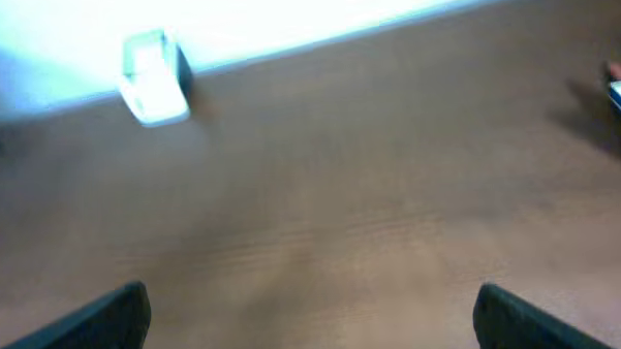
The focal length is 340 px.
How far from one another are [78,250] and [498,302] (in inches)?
17.79

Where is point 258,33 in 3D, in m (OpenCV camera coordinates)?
(-0.092, -0.250, 0.595)

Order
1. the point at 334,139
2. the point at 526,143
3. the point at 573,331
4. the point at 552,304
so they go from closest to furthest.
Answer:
the point at 573,331 → the point at 552,304 → the point at 526,143 → the point at 334,139

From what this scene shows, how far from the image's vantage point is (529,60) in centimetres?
43.6

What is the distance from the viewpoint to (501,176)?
327 mm

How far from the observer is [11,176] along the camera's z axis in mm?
543

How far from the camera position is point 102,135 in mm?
563

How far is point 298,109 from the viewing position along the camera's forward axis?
0.481 metres

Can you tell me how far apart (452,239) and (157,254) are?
0.984 ft

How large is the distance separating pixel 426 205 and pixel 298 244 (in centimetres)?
13.0

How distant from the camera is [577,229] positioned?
0.904 ft

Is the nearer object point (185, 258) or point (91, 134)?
point (185, 258)

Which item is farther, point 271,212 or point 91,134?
point 91,134

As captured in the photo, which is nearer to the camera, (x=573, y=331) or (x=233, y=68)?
(x=573, y=331)

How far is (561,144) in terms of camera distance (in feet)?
1.104

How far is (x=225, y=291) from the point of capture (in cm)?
31.2

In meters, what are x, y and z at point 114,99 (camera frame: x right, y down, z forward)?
(-0.379, -0.145, 0.644)

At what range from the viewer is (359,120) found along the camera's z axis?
1.421ft

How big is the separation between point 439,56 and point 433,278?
0.346m

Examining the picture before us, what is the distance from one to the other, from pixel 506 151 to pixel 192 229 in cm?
34.7

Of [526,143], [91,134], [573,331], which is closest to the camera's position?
[573,331]

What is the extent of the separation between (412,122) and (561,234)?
0.637 ft

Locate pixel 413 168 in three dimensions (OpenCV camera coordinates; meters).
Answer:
(0.110, -0.006, 0.359)
